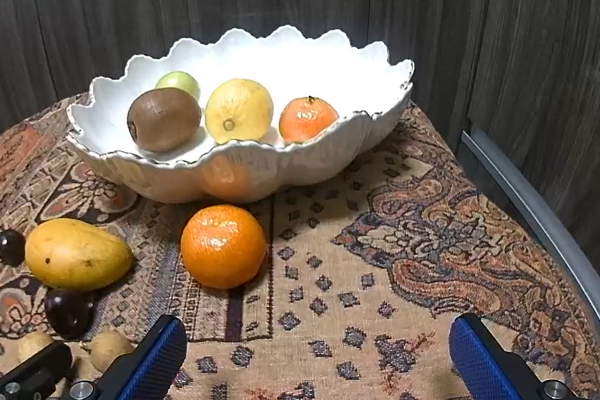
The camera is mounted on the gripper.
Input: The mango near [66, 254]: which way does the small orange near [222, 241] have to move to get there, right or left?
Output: left
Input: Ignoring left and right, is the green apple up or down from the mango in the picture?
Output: up
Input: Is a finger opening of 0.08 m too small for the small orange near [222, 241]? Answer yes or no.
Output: no
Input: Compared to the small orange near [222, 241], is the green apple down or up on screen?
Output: up
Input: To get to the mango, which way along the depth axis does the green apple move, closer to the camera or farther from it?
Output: closer
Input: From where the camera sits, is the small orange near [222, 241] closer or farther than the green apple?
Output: closer
